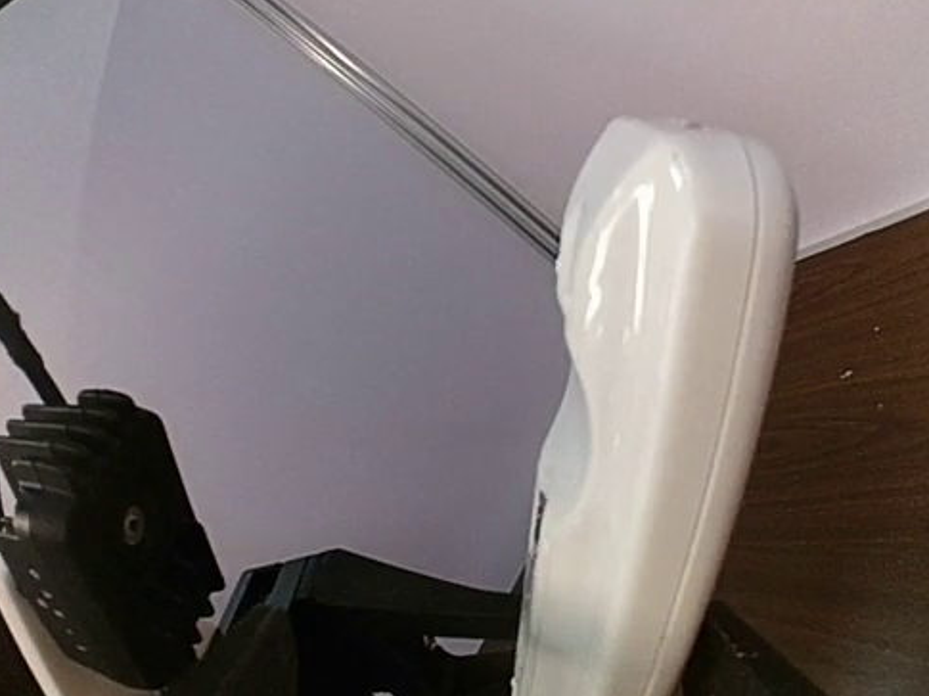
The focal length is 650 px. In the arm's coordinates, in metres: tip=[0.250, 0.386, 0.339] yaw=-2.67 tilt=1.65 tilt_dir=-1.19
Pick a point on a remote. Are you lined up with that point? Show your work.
Remote: at (659, 415)
Where the gripper would land, going straight down: (529, 664)
Gap right in the image ≈ 0.048 m
Gap up in the image ≈ -0.016 m (measured parallel to the ground, though from here the point appears above the landing spot)
Image right, in the arm's axes = (cos(yaw), sin(yaw)) = (cos(-2.67), sin(-2.67)) = (-0.891, -0.454)
Image up, in the arm's axes = (-sin(yaw), cos(yaw)) = (0.454, -0.891)
Move = gap right × image right + gap up × image up = 0.048 × (-0.891, -0.454) + (-0.016) × (0.454, -0.891) = (-0.050, -0.008) m
Goal = tip + move = (0.250, 0.386) + (-0.050, -0.008) = (0.200, 0.378) m
Length of the move = √((-0.050)² + (-0.008)²) = 0.051 m
Lined up (within 0.02 m)? 0.051 ≥ 0.02, so no
